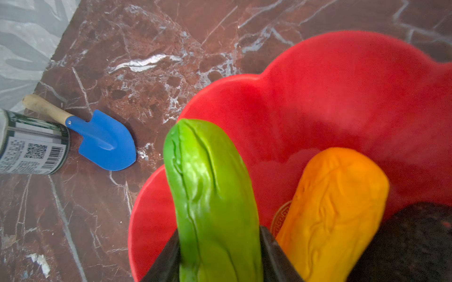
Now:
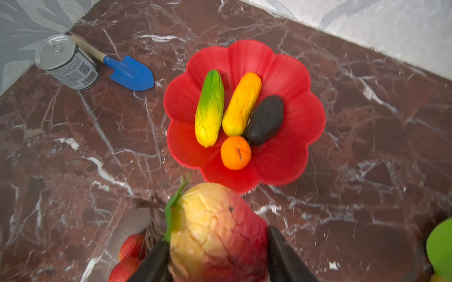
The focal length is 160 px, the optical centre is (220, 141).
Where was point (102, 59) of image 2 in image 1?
[64, 123]
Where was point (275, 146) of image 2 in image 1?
out of view
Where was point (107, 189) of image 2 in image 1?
out of view
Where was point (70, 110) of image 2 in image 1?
[41, 206]
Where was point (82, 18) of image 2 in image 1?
[52, 58]
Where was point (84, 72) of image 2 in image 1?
[38, 155]
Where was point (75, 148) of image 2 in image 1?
[46, 274]
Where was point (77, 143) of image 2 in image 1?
[48, 266]
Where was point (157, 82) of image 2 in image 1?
[142, 150]
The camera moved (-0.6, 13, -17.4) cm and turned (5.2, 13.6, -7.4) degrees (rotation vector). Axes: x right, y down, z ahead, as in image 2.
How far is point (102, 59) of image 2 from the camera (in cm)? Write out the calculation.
Same point in image 1: (64, 123)
Lens distortion: small, but non-square pixels can throw off triangulation
Estimated depth: about 34.2 cm
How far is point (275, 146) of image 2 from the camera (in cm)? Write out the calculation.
Same point in image 1: out of view, so can't triangulate
Estimated depth: about 27.4 cm
